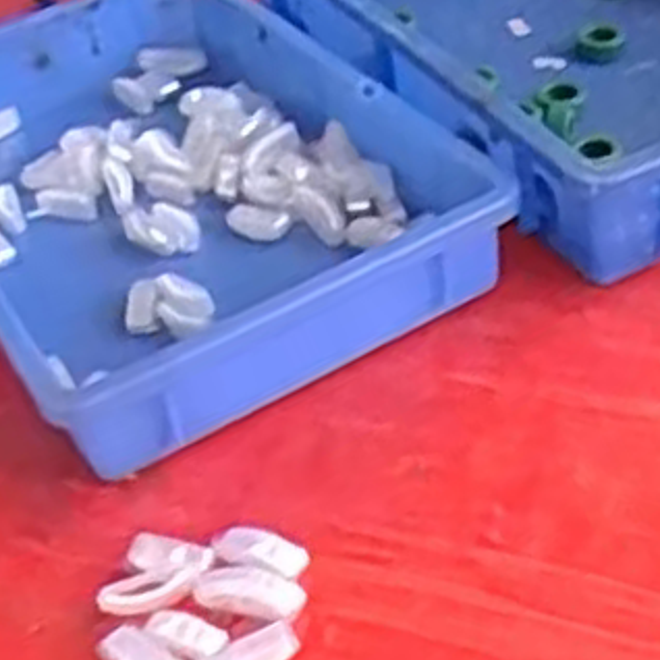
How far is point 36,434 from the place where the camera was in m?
0.625

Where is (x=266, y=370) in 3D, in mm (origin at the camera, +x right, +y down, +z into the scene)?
(-29, 18, 613)

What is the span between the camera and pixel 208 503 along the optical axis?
588mm

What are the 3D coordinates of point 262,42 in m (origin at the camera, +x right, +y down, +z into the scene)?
(-0.041, -0.175, 0.811)

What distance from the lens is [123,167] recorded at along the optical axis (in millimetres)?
768

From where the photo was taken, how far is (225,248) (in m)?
0.726

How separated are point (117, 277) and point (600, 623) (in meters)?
0.329

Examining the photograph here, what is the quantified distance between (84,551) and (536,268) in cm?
26.5

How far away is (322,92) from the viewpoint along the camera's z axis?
0.770 meters

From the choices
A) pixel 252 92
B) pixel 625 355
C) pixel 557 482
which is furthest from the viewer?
pixel 252 92

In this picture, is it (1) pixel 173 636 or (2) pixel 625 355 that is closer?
(1) pixel 173 636

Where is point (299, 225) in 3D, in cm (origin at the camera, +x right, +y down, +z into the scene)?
(-1.6, -5.6, 72.0)

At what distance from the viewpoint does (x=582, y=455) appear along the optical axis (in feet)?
1.893

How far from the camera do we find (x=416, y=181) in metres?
0.738

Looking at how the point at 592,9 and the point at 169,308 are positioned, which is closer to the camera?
the point at 169,308

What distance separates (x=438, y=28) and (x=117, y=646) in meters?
0.496

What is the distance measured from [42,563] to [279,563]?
0.103m

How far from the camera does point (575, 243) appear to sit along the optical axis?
0.679 m

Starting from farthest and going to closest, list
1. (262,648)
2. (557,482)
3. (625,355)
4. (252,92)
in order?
(252,92) → (625,355) → (557,482) → (262,648)

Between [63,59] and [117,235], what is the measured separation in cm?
17.7

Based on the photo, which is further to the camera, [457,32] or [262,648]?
[457,32]

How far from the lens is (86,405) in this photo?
0.559 meters

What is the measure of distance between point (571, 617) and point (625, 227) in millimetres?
210
